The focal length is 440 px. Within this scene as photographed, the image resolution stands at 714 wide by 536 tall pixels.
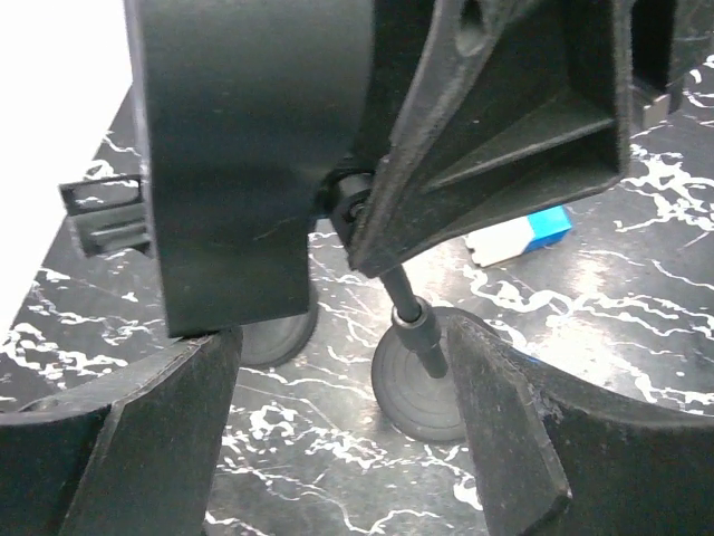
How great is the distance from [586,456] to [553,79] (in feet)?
0.28

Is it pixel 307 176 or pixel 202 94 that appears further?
pixel 307 176

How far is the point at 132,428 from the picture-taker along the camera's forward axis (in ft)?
0.24

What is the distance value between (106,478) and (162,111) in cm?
5.9

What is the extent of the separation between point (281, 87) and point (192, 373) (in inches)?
2.64

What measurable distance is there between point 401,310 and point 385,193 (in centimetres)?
10.4

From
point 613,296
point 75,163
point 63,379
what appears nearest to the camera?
point 613,296

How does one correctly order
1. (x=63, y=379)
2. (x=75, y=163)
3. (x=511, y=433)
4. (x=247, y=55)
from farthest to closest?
(x=75, y=163) > (x=63, y=379) > (x=511, y=433) > (x=247, y=55)

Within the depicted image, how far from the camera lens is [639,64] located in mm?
109

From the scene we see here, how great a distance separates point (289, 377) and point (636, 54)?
36.6 cm

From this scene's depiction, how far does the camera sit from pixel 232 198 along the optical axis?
9.3 cm

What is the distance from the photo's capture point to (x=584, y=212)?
0.41m

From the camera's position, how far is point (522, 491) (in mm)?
84

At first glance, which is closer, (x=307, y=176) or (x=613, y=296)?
(x=307, y=176)

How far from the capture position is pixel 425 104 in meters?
0.10

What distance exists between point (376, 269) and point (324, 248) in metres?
0.31

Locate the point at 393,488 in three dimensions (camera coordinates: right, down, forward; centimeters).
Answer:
(3.8, 18.6, 37.3)

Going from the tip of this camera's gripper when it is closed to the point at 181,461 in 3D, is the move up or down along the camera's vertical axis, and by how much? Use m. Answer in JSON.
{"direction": "down", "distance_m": 0.024}

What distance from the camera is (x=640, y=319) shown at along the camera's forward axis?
1.230 ft

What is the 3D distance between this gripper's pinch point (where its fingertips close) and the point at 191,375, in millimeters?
59

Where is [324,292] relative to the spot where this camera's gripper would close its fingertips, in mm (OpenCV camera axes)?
(-22, 2, 282)

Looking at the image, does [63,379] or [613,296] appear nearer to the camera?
[613,296]

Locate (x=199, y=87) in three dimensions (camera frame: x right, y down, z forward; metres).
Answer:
(-0.024, -0.030, 0.070)

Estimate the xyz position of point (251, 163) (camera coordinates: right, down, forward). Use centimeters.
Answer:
(-1.9, -2.1, 8.6)

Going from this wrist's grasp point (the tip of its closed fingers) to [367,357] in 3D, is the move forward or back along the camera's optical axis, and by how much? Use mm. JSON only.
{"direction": "forward", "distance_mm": 257}

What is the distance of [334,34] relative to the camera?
73mm

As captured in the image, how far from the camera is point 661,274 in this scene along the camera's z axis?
1.253 ft
